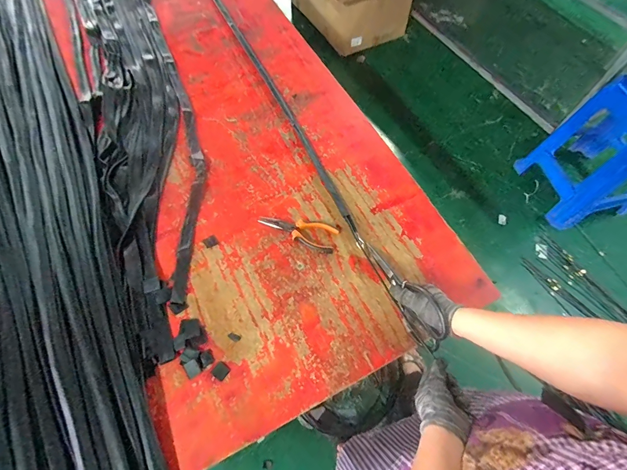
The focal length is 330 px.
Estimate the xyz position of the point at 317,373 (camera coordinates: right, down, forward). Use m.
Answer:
(0.007, 0.238, 0.574)

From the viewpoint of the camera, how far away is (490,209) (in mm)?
1631

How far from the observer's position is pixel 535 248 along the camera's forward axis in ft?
5.01

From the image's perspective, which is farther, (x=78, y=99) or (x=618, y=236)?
(x=618, y=236)

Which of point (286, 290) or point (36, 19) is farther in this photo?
point (36, 19)

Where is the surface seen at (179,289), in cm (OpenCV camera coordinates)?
(-25.3, 10.3, 63.2)

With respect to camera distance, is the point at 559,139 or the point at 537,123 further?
the point at 537,123

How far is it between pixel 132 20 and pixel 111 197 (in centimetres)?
64.4

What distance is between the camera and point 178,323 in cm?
60.7

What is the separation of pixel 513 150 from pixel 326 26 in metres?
1.30

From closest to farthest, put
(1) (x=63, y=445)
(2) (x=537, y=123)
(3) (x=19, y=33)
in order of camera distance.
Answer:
(1) (x=63, y=445), (3) (x=19, y=33), (2) (x=537, y=123)

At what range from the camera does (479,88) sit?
1850 millimetres

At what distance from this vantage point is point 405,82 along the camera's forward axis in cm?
203.4

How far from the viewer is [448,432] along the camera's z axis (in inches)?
16.87

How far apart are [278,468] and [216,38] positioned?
1.42 meters

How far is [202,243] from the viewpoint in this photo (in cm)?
68.1

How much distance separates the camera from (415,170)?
5.474 feet

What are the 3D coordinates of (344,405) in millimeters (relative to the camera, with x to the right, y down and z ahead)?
(113, 634, 1239)

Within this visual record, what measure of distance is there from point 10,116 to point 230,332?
0.74 metres

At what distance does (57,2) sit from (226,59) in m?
0.65

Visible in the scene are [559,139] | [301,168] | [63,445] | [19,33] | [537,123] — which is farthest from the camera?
[537,123]

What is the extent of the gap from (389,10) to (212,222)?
1867 millimetres

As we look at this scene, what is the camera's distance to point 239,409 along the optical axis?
546mm
